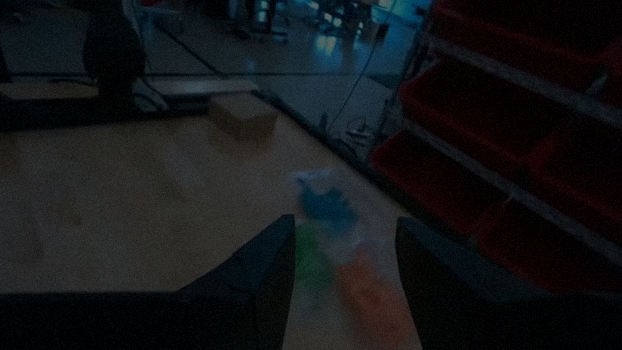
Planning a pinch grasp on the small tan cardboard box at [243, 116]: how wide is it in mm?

149 millimeters.

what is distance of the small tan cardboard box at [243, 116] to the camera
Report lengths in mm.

638 millimeters.

